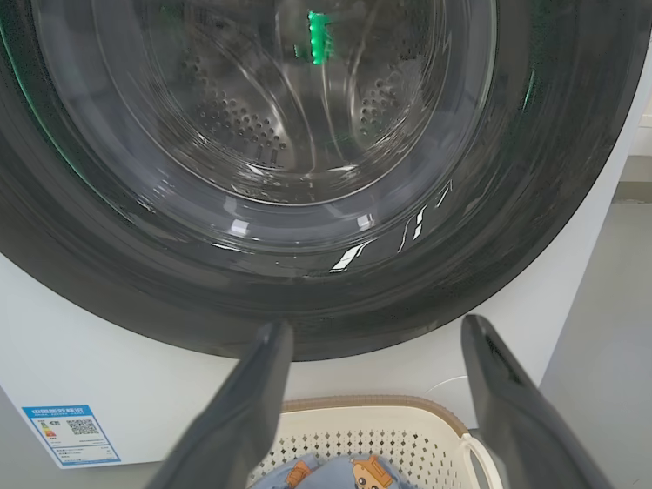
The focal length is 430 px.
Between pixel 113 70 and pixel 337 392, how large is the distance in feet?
1.180

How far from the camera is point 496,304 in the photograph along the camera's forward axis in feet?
1.368

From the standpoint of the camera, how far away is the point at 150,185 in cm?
35.8

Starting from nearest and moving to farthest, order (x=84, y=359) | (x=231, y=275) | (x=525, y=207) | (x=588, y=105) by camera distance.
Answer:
(x=588, y=105)
(x=525, y=207)
(x=231, y=275)
(x=84, y=359)

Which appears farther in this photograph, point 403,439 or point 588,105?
point 403,439

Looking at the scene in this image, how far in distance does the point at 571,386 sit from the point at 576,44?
546mm

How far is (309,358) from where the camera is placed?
0.393 metres

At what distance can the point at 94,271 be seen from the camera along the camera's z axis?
1.126ft

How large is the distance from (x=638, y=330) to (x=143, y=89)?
0.848 m

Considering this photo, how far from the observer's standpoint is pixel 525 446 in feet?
0.231

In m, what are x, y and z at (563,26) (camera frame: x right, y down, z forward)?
(0.147, -0.137, 0.250)

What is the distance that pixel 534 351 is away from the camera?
457mm

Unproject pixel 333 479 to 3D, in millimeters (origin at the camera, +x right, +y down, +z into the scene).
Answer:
(9, 249, 451)

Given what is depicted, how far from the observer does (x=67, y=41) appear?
0.303m

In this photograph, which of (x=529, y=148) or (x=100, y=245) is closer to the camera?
(x=529, y=148)

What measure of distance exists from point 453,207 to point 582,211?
134 mm

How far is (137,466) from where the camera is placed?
540mm

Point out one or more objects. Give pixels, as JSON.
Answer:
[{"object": "washing machine door", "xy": [258, 107]}]
